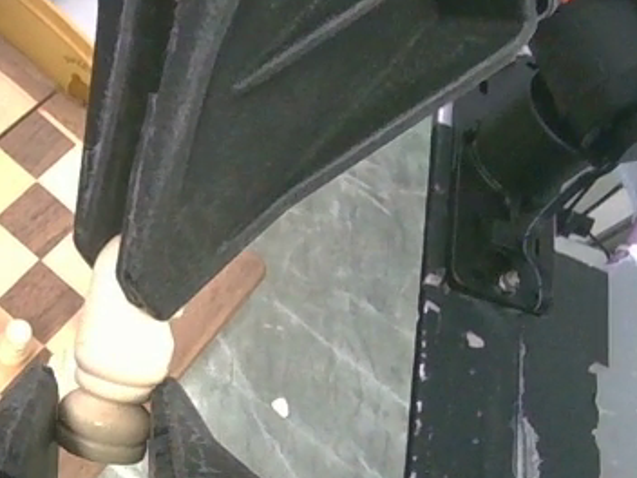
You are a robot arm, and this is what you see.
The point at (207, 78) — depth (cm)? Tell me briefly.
11.3 cm or so.
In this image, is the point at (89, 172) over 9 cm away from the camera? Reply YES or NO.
YES
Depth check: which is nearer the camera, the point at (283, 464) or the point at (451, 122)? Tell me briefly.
Pretty sure it's the point at (283, 464).
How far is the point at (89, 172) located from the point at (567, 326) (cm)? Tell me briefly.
~43.1 cm
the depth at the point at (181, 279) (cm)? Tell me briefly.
Somewhere near 12.3 cm.
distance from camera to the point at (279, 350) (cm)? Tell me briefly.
Roughly 41.6 cm.
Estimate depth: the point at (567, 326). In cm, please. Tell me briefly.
The point at (567, 326) sits about 50.7 cm away.
